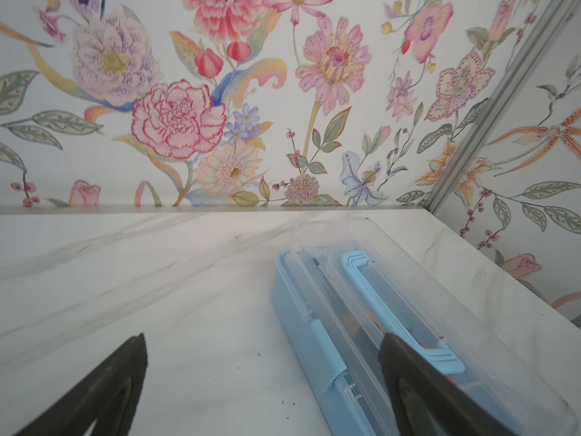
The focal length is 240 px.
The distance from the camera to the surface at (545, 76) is 0.611 metres.
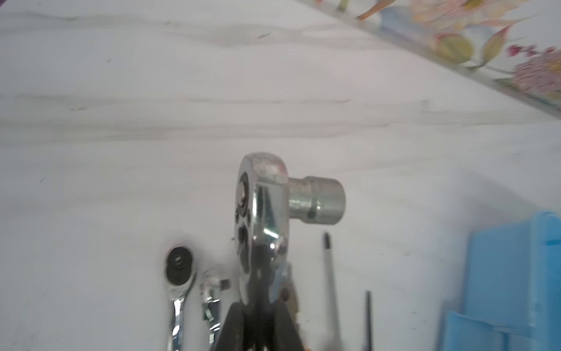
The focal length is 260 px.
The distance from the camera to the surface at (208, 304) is 0.205 metres.
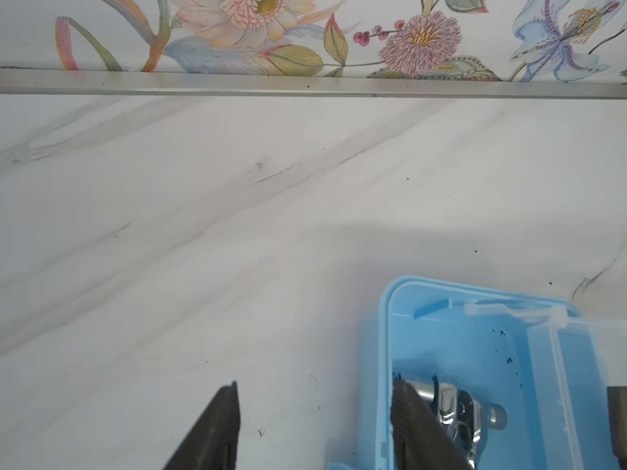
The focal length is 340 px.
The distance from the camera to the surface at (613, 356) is 0.318 metres.
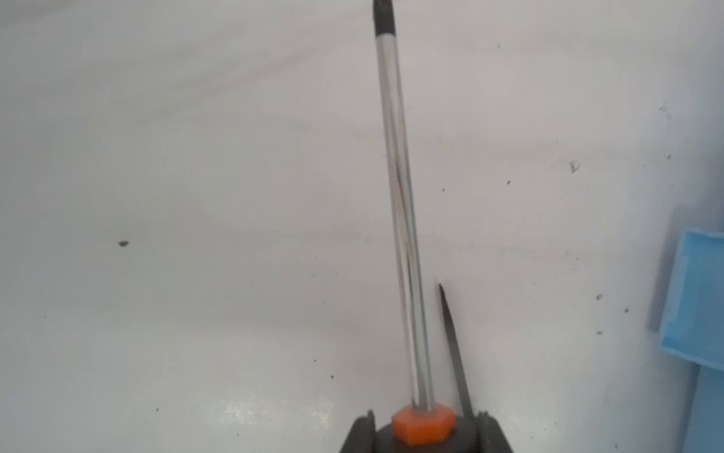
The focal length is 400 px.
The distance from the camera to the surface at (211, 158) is 0.176 metres.
